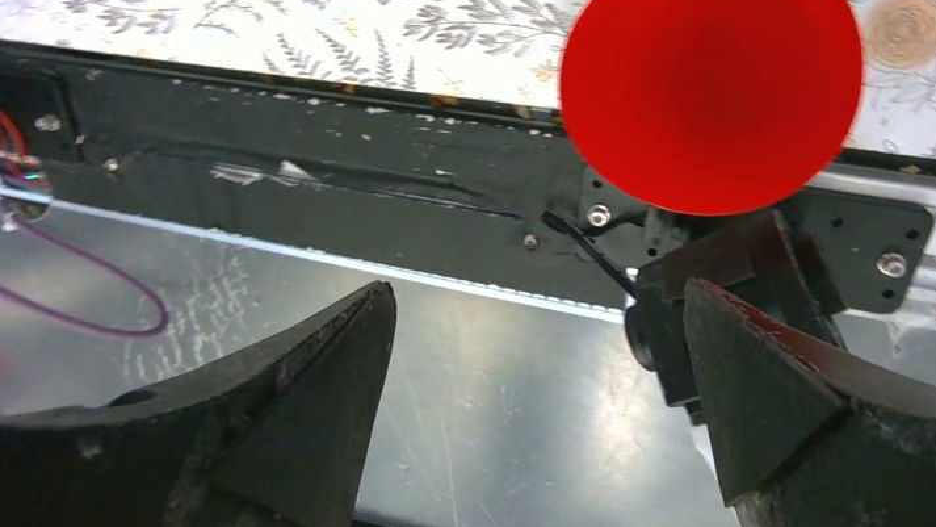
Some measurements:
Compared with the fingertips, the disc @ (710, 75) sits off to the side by 5 centimeters right.
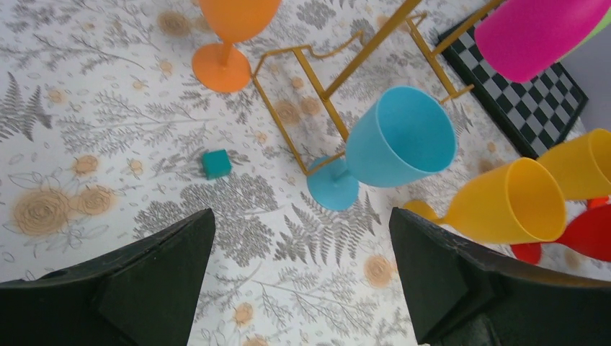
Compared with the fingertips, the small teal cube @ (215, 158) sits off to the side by 10 centimeters left.
